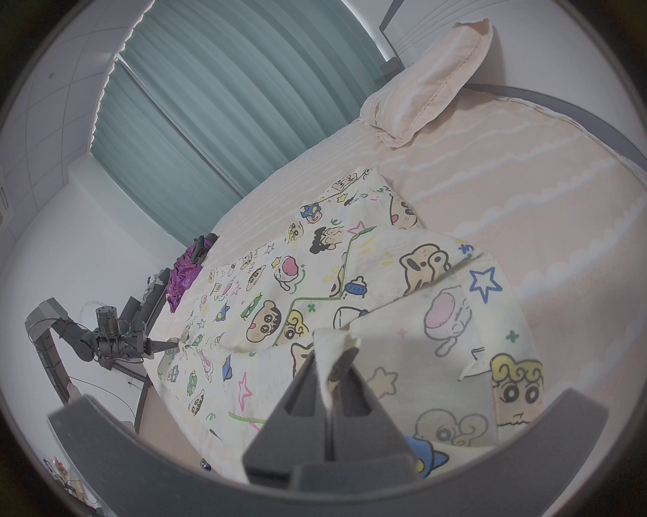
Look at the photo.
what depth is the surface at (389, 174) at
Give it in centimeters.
About 26.5 centimeters.
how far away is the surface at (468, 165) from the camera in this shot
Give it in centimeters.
About 17.1 centimeters.
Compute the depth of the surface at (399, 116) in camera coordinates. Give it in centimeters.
About 30.5 centimeters.
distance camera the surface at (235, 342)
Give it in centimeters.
About 20.6 centimeters.
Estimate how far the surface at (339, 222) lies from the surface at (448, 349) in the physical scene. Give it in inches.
About 7.6 inches.
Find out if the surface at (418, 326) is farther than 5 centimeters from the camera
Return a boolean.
True
